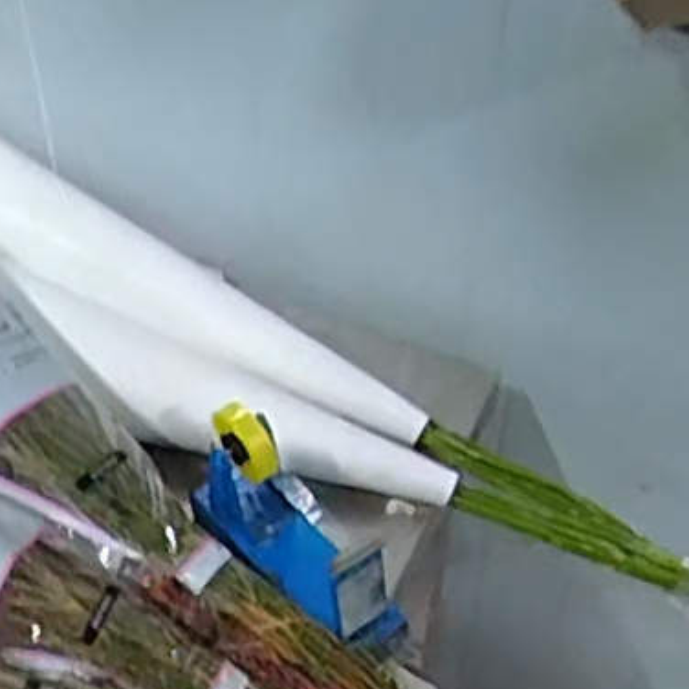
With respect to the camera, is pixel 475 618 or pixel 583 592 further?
pixel 475 618

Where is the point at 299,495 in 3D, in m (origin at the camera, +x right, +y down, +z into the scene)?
(-0.033, 0.110, 0.799)

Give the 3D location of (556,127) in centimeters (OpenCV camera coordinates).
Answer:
(16.7, -17.2, 90.8)

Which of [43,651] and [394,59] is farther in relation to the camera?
[394,59]

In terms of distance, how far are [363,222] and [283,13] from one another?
23.5cm

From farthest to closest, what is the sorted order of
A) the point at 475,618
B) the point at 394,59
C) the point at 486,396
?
the point at 475,618, the point at 486,396, the point at 394,59

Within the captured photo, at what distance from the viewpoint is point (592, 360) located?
107.3cm

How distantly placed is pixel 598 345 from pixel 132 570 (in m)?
0.500

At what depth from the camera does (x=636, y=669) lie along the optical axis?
49.25 inches

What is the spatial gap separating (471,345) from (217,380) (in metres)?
0.347

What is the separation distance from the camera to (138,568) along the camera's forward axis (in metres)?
0.787

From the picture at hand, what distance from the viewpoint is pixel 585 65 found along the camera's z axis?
0.819 m

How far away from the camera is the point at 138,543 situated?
0.764 meters

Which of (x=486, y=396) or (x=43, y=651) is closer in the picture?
(x=43, y=651)

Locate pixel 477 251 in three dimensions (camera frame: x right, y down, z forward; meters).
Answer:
(0.125, -0.087, 1.068)

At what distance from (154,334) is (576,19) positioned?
42.0cm

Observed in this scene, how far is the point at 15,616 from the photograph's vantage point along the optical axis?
2.387ft

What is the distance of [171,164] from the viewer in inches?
40.20

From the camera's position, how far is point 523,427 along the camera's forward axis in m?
1.076

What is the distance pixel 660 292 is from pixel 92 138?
1.722 ft

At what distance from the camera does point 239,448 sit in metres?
0.789

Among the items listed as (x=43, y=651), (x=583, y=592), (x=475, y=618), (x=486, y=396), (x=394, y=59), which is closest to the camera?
(x=43, y=651)

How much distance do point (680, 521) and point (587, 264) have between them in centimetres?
32.9
